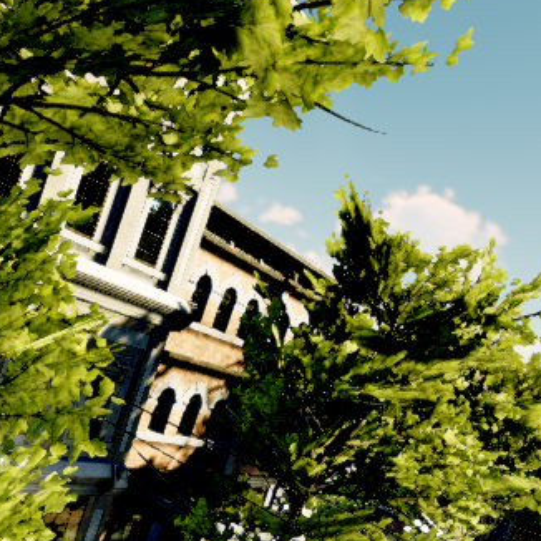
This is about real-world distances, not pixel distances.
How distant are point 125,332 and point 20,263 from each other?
244 inches

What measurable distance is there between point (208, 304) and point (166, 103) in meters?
8.49

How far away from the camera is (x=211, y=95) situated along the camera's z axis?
12.5 feet

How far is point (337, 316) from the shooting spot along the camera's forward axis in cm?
1123

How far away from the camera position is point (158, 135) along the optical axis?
4.12m

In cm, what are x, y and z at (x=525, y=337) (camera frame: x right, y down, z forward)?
(435, 122, 939)

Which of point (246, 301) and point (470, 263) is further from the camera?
point (246, 301)

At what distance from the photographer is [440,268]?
1085 centimetres

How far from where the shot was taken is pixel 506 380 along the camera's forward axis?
1918 cm

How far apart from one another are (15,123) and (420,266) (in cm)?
871

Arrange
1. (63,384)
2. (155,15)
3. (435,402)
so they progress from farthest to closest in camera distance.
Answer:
(435,402), (63,384), (155,15)

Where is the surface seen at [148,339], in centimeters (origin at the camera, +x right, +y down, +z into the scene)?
(-260, 150, 1098)

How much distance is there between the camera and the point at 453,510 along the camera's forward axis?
30.1ft

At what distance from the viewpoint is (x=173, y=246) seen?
448 inches

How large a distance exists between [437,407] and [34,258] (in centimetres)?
805

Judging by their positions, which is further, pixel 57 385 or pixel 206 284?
pixel 206 284

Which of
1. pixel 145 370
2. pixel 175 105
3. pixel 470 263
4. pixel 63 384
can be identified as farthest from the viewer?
pixel 145 370

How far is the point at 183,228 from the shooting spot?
11.5 metres

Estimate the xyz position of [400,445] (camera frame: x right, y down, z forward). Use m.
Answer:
(2.37, 3.24, 9.55)

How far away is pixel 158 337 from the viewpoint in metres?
11.1

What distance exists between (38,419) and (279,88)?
2.48 meters

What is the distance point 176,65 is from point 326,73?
1004 mm

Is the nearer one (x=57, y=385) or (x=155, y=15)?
(x=155, y=15)
